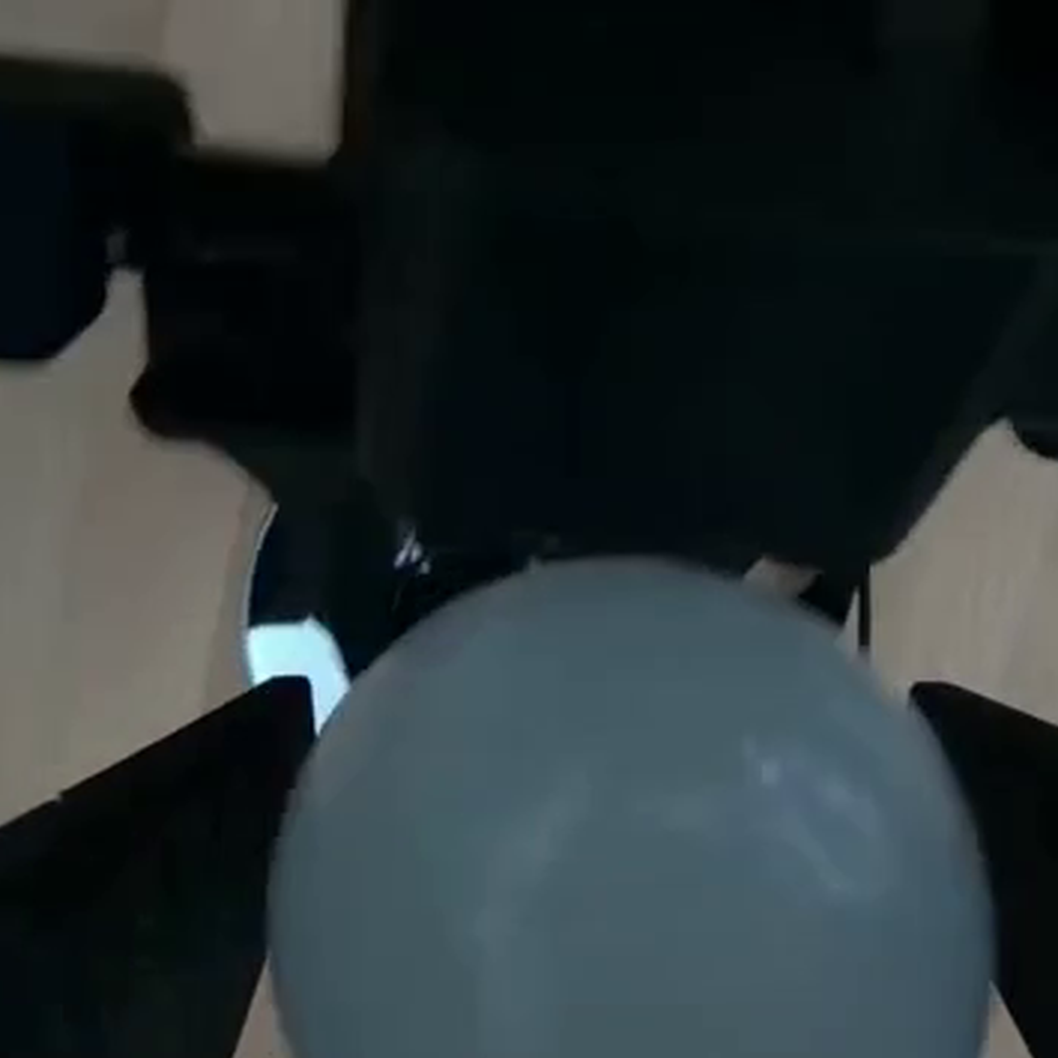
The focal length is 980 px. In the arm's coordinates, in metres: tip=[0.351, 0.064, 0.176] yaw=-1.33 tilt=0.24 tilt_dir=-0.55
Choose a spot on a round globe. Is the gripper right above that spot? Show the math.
Round globe: at (635, 808)
Where the gripper would land: (613, 710)
Error right in the picture ≈ -0.007 m, ignoring height (the point only appears right of the landing spot because of the viewpoint)
Error up in the picture ≈ 0.005 m, ignoring height (the point only appears below the landing spot because of the viewpoint)
Picture right, in the arm's axes = (cos(yaw), sin(yaw)) = (cos(-1.33), sin(-1.33)) = (0.238, -0.971)
Picture up, in the arm's axes = (-sin(yaw), cos(yaw)) = (0.971, 0.238)
Move = error right × picture right + error up × picture up = -0.007 × (0.238, -0.971) + 0.005 × (0.971, 0.238) = (0.003, 0.008) m
New position = tip + move = (0.351, 0.064) + (0.003, 0.008) = (0.354, 0.072) m
Distance to move = √(0.003² + 0.008²) = 0.009 m
Lined up (within 0.02 m)? 0.009 < 0.02, so yes
